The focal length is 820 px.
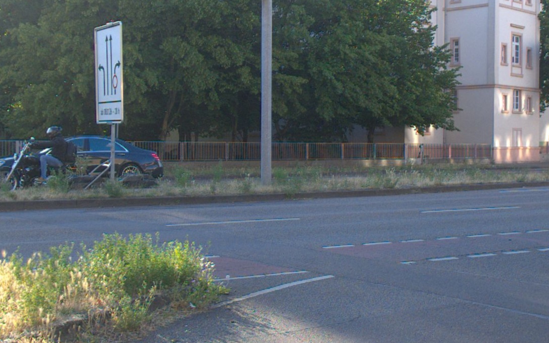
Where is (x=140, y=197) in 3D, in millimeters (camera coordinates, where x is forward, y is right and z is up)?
(16996, -2764, -499)

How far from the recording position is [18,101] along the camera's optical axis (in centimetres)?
3376

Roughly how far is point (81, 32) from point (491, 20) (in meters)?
27.7

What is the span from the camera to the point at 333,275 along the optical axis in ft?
30.4

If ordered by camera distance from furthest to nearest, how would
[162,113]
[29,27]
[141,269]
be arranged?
[162,113] > [29,27] > [141,269]

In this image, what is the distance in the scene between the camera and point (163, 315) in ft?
23.4

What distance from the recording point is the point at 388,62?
40.1 metres

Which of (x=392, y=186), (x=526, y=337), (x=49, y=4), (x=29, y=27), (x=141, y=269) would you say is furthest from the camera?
(x=49, y=4)

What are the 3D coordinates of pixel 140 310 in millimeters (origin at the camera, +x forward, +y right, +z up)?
(6707, -1085, -1076)

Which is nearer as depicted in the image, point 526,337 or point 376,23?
point 526,337

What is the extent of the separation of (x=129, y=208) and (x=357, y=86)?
23.3 m

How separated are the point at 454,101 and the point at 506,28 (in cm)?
839

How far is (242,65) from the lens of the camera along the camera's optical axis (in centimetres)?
3959

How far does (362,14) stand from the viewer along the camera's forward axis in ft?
133

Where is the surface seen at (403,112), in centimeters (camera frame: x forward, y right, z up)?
(4340, 686, 303)

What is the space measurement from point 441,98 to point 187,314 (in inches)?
1661

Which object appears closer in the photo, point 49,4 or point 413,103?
point 49,4

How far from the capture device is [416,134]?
51.9 m

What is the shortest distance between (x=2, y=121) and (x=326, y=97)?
652 inches

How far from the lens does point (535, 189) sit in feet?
75.0

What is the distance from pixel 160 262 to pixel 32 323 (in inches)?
70.2

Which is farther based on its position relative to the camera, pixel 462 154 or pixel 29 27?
pixel 462 154

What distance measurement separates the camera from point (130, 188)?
17614 millimetres
